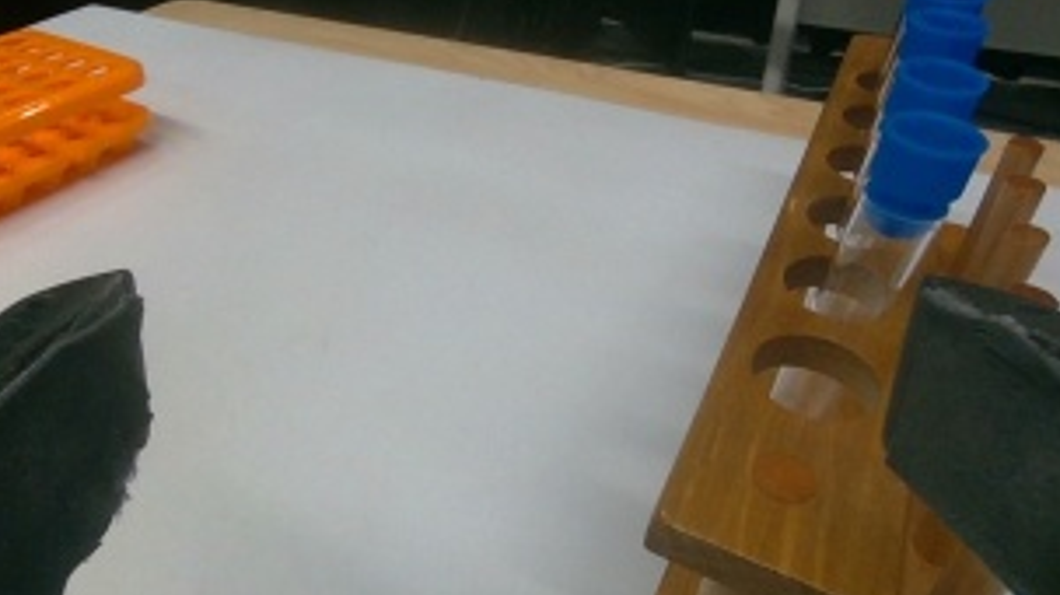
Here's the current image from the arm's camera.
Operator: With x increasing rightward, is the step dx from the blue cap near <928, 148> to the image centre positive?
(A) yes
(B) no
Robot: (B) no
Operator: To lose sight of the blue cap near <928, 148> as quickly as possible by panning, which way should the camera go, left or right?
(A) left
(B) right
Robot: (A) left
